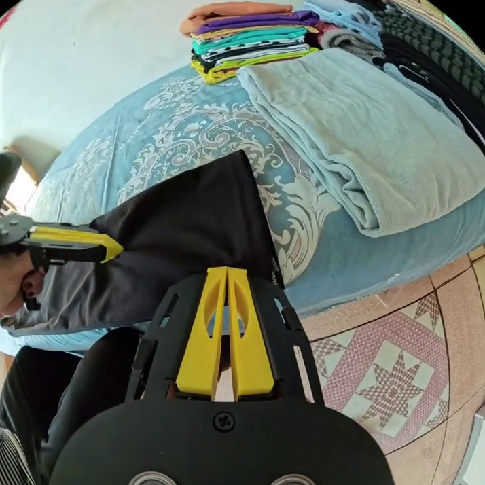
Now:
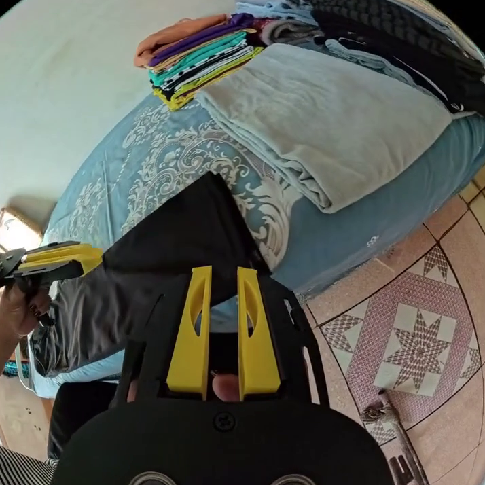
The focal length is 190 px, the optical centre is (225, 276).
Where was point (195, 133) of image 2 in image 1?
[226, 110]
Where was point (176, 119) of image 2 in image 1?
[209, 92]
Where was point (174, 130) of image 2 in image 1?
[203, 102]
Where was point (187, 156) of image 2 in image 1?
[212, 131]
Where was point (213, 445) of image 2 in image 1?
on the gripper
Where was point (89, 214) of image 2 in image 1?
[88, 170]
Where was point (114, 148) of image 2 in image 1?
[134, 108]
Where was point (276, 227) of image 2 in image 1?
[302, 235]
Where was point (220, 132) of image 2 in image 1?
[256, 115]
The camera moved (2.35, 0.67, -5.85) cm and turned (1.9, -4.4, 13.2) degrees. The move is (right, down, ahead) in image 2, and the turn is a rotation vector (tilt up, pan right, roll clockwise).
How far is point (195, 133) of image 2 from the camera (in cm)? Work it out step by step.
Same point in image 1: (226, 110)
Lens distortion: too large to triangulate
Estimated depth: about 42.4 cm
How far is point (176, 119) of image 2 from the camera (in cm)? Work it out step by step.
Same point in image 1: (209, 92)
Lens distortion: too large to triangulate
Estimated depth: about 49.3 cm
